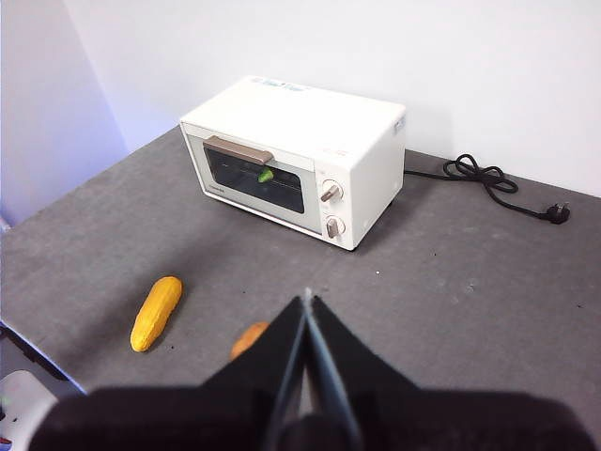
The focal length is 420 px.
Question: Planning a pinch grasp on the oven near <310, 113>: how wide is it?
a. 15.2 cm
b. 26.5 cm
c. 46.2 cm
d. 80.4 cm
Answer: b

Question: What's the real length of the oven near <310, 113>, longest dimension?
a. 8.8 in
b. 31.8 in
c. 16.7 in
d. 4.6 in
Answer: c

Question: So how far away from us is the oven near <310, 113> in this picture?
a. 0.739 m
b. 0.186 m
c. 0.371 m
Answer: a

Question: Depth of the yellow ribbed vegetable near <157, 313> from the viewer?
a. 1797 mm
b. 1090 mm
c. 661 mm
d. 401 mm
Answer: c

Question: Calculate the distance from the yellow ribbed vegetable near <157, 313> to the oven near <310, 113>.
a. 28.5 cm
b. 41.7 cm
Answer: b

